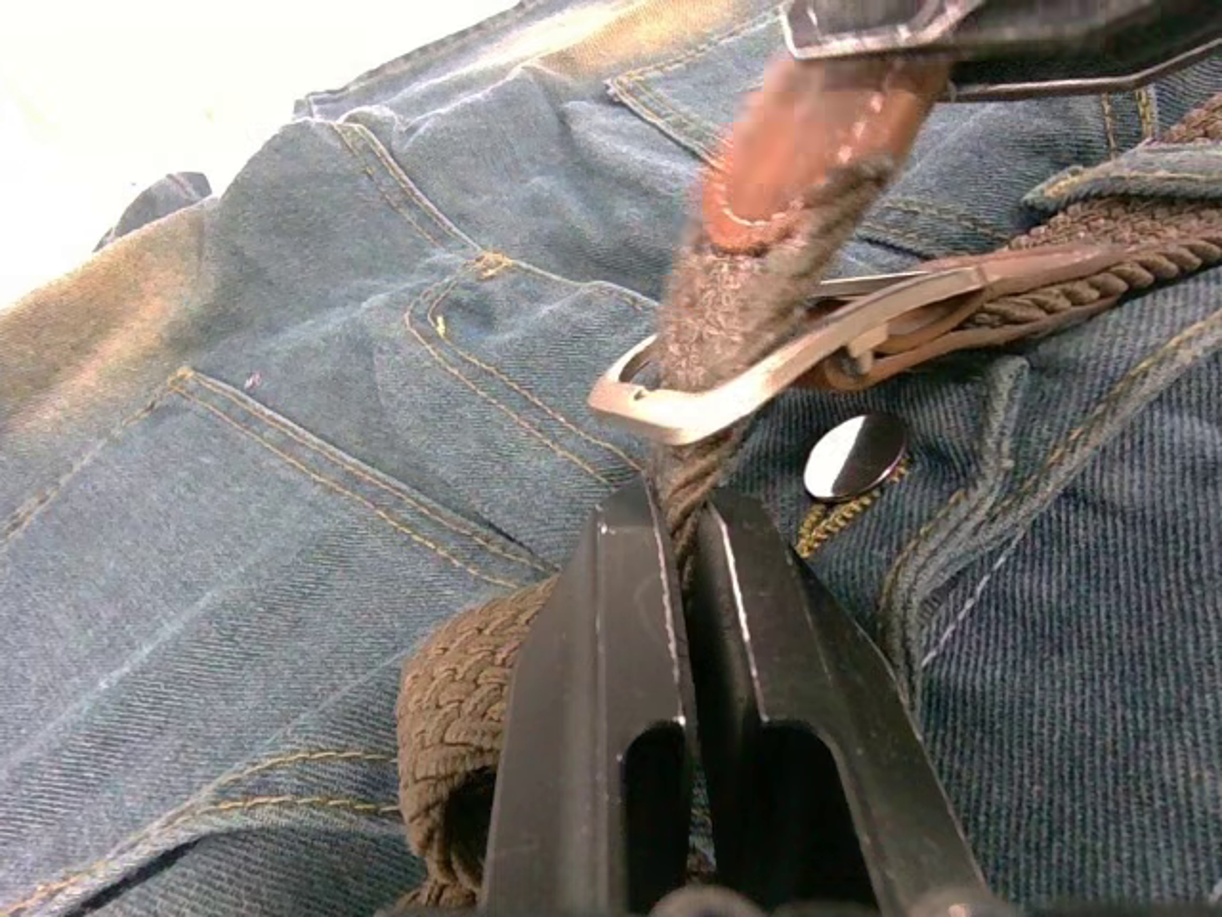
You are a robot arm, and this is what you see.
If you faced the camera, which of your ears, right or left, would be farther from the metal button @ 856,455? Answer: right
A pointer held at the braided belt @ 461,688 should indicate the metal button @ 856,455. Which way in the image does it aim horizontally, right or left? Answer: right
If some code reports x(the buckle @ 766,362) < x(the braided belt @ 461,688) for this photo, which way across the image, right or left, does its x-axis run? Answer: left
